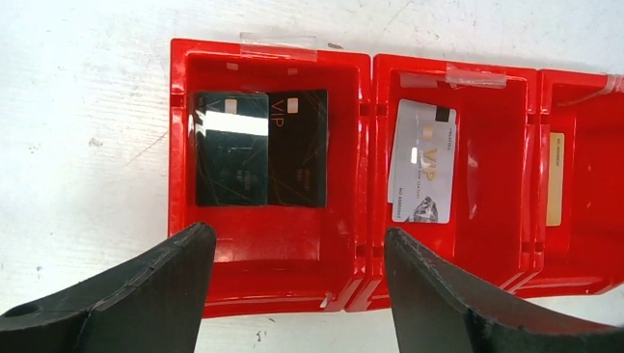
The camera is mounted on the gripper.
1. Estimate the camera's range to the point at (134, 264).
(A) 39.1 cm (B) 10.2 cm (C) 20.0 cm
(B)
2. How far apart, point to point, are the point at (273, 260) and the point at (48, 18)?
(A) 11.8 cm (B) 23.7 cm
(B)
3. What's the length of the vector from the point at (348, 183) to the point at (250, 80)?
(A) 40.1 cm (B) 9.7 cm (C) 19.8 cm (D) 4.8 cm
(B)
